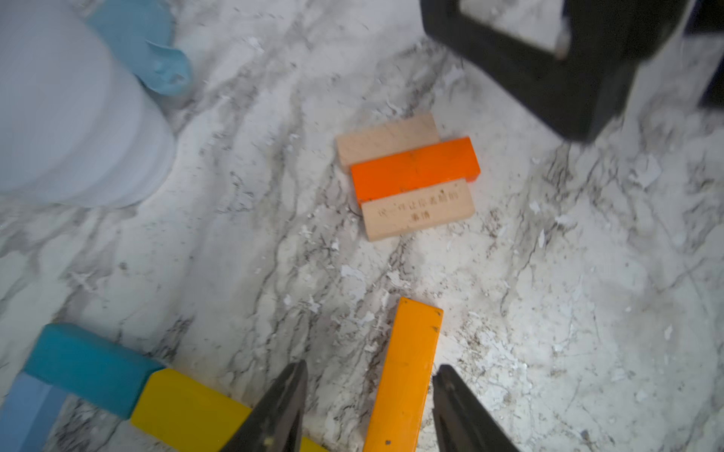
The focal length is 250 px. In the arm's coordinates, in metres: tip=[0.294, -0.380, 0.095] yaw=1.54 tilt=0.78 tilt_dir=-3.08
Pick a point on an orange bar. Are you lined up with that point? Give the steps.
Orange bar: at (410, 363)
Where the gripper would land if lowered vertically: (376, 347)
Error right in the picture ≈ 0.021 m
Error up in the picture ≈ -0.006 m
Picture right, in the arm's axes = (cos(yaw), sin(yaw)) = (cos(1.54), sin(1.54)) = (0.031, 1.000)
Picture up, in the arm's axes = (-sin(yaw), cos(yaw)) = (-1.000, 0.031)
Move = error right · picture right + error up · picture up = 0.021 · (0.031, 1.000) + (-0.006) · (-1.000, 0.031) = (0.007, 0.021) m
New position = tip + move = (0.294, -0.380) + (0.007, 0.021) = (0.301, -0.359) m
Distance to move = √(0.007² + 0.021²) = 0.022 m
Lined up (within 0.02 m)? 0.022 ≥ 0.02, so no
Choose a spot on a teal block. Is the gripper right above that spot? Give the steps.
Teal block: at (86, 368)
Where the gripper would land if lowered vertically: (376, 347)
Error right in the picture ≈ -0.191 m
Error up in the picture ≈ -0.011 m
Picture right, in the arm's axes = (cos(yaw), sin(yaw)) = (cos(1.54), sin(1.54)) = (0.031, 1.000)
Picture up, in the arm's axes = (-sin(yaw), cos(yaw)) = (-1.000, 0.031)
Move = error right · picture right + error up · picture up = -0.191 · (0.031, 1.000) + (-0.011) · (-1.000, 0.031) = (0.005, -0.191) m
New position = tip + move = (0.294, -0.380) + (0.005, -0.191) = (0.299, -0.571) m
Distance to move = √(0.005² + (-0.191)²) = 0.191 m
Lined up (within 0.02 m)? 0.191 ≥ 0.02, so no
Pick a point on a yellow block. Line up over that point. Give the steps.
Yellow block: at (187, 410)
Where the gripper would land if lowered vertically: (376, 347)
Error right in the picture ≈ -0.113 m
Error up in the picture ≈ -0.030 m
Picture right, in the arm's axes = (cos(yaw), sin(yaw)) = (cos(1.54), sin(1.54)) = (0.031, 1.000)
Picture up, in the arm's axes = (-sin(yaw), cos(yaw)) = (-1.000, 0.031)
Move = error right · picture right + error up · picture up = -0.113 · (0.031, 1.000) + (-0.030) · (-1.000, 0.031) = (0.026, -0.114) m
New position = tip + move = (0.294, -0.380) + (0.026, -0.114) = (0.320, -0.494) m
Distance to move = √(0.026² + (-0.114)²) = 0.117 m
Lined up to begin with (within 0.02 m)? 0.117 ≥ 0.02, so no
